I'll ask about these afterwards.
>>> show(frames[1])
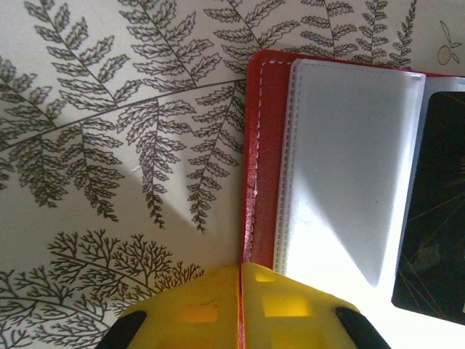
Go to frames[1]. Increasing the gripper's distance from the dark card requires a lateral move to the left.
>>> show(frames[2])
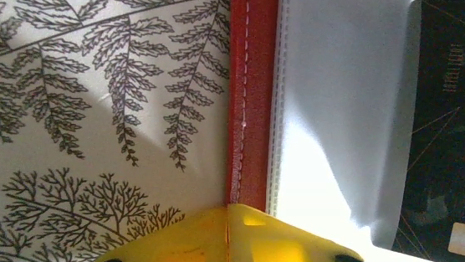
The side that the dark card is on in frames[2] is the right.
